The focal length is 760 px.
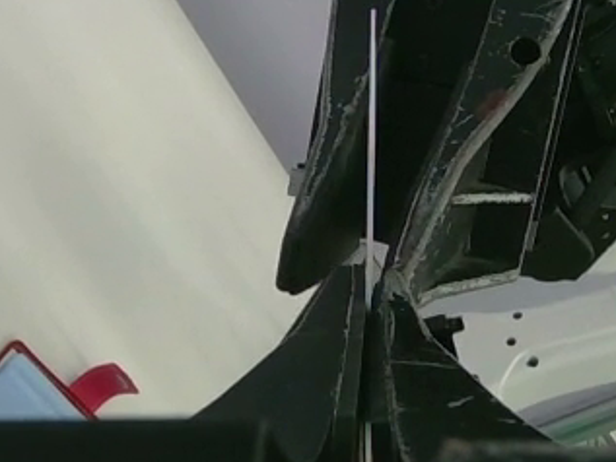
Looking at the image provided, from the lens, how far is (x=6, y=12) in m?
0.54

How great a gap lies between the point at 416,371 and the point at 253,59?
2.427 ft

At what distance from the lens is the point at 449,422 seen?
0.08 meters

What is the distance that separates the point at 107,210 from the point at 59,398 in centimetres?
15.4

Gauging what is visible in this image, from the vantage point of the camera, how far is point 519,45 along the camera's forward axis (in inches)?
7.65

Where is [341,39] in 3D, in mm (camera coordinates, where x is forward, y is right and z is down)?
(201, 9, -51)

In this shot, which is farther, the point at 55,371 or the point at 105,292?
the point at 105,292

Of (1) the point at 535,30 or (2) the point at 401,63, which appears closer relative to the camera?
(1) the point at 535,30

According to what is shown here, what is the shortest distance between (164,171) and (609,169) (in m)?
0.38

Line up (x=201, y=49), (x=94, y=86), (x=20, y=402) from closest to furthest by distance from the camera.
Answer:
(x=20, y=402)
(x=94, y=86)
(x=201, y=49)

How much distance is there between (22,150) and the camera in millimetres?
492

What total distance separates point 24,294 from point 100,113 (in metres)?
0.18

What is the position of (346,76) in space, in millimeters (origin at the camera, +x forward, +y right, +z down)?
(194, 10, -40)

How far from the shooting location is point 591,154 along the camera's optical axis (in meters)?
0.32

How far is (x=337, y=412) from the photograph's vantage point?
0.08 metres

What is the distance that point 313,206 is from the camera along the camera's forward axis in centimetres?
17.3

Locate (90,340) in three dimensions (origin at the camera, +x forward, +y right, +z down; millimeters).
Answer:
(468, -130, 65)

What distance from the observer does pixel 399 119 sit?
223 mm

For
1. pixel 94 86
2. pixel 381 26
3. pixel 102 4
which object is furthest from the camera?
pixel 102 4

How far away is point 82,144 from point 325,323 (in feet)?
1.53

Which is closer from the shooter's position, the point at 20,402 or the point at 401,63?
the point at 401,63

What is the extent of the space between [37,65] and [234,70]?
11.76 inches

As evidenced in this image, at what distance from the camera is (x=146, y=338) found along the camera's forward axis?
509 millimetres
